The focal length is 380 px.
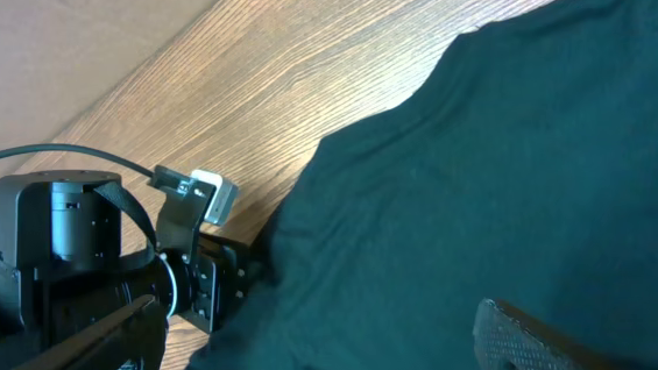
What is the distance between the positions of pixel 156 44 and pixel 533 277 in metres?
0.54

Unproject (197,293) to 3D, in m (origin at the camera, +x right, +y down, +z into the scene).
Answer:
(-0.111, 0.092, 0.318)

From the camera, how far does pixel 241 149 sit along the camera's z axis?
1.468ft

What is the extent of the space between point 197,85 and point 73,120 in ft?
0.95

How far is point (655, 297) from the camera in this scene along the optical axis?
263 millimetres

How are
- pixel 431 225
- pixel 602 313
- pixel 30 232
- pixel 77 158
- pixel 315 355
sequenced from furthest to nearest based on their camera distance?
pixel 77 158, pixel 315 355, pixel 431 225, pixel 602 313, pixel 30 232

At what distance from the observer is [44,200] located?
22.2cm

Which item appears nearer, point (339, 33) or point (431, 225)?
point (431, 225)

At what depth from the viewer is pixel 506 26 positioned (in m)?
0.32

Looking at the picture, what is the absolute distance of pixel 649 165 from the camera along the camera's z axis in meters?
0.27

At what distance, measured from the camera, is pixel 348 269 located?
1.211ft

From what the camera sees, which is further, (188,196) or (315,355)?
(315,355)

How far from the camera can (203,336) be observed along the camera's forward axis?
0.45 meters

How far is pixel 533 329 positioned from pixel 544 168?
262 millimetres

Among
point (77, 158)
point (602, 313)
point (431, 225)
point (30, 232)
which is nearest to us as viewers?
point (30, 232)

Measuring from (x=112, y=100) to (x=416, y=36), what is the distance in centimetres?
47.7

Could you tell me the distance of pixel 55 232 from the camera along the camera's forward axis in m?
0.23

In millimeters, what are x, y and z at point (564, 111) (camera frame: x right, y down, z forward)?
(183, -58, 296)

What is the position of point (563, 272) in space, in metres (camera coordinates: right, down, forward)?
(0.176, 0.066, 0.288)

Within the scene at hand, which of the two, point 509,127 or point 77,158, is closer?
point 509,127

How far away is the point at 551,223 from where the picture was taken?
0.29m

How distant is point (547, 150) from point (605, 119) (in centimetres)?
4.3

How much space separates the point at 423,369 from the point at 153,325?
0.975 ft
